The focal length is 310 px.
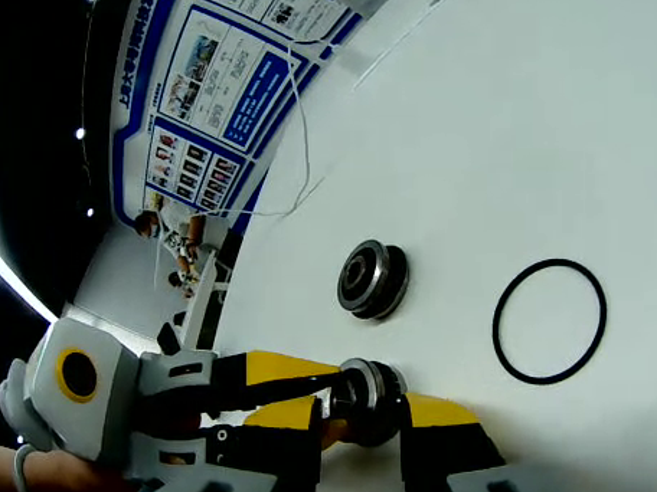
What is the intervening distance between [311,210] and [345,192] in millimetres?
76

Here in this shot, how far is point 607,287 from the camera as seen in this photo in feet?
0.209

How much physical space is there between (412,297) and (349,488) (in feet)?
0.357

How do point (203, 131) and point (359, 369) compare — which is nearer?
point (359, 369)

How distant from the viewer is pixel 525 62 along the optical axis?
5.09 inches

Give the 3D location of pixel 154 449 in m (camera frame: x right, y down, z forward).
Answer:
(-0.093, 0.102, 0.111)

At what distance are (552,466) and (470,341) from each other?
0.060m

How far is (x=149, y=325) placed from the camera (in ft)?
12.015

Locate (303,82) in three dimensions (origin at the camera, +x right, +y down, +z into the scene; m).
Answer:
(-0.223, -1.274, 2.128)

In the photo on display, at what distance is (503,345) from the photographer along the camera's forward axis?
3.60 inches

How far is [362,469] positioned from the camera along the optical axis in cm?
12.0

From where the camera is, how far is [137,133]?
2.593 meters

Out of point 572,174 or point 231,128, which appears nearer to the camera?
point 572,174

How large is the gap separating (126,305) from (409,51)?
180.96 inches

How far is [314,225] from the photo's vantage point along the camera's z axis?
0.323m

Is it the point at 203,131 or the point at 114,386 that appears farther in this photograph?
the point at 203,131

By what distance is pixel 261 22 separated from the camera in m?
1.691
